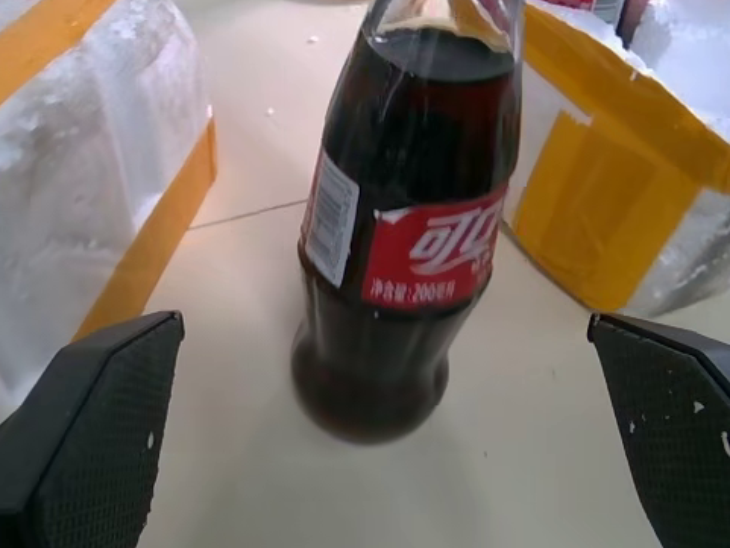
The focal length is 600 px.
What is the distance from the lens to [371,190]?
13.6 cm

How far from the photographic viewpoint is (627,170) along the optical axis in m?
0.218

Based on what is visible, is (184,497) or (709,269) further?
(709,269)

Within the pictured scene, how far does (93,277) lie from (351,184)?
0.344ft

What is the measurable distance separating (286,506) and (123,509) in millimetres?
122

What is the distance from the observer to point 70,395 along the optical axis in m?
0.065

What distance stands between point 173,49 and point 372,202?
13.4cm

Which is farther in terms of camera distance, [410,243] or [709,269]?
[709,269]

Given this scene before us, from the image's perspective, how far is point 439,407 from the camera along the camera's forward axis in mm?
218

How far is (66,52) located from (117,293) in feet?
0.271

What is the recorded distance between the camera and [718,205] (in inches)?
8.00

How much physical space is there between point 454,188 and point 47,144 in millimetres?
111

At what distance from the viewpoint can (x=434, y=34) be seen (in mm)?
125

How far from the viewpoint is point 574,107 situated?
0.228 m

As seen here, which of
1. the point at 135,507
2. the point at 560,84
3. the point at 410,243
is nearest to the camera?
the point at 135,507

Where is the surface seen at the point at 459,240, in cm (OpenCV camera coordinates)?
(2.2, -0.8, 14.4)

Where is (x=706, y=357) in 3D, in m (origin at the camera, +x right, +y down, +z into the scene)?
(0.043, 0.010, 0.076)

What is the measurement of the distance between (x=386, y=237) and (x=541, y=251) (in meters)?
0.149

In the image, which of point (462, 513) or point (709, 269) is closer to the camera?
point (462, 513)

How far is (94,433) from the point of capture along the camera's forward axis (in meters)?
0.066

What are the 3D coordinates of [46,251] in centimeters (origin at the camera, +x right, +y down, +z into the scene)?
(-9.1, -0.7, 16.6)

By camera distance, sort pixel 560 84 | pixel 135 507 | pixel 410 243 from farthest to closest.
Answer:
pixel 560 84 > pixel 410 243 > pixel 135 507

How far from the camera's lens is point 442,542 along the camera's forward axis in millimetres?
185
